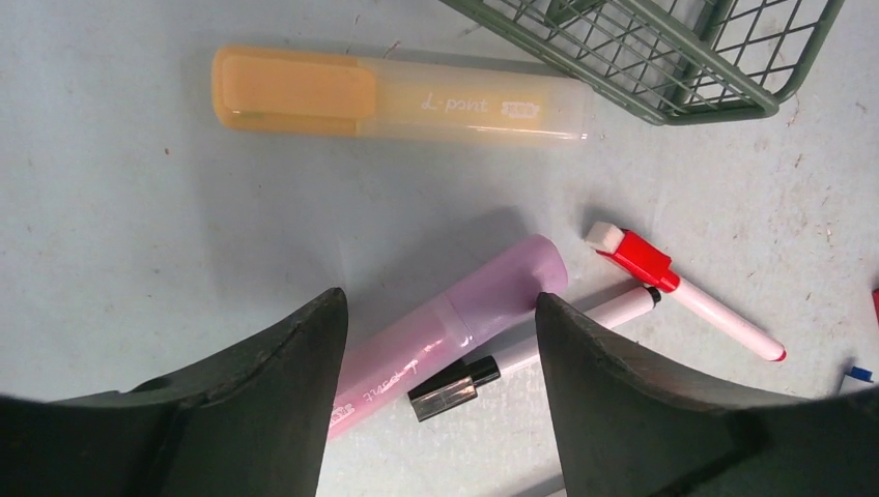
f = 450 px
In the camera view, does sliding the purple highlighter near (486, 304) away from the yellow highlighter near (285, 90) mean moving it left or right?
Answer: right
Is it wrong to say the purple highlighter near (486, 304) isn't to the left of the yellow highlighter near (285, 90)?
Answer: no
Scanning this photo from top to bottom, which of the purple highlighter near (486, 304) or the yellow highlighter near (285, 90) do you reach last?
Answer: the purple highlighter
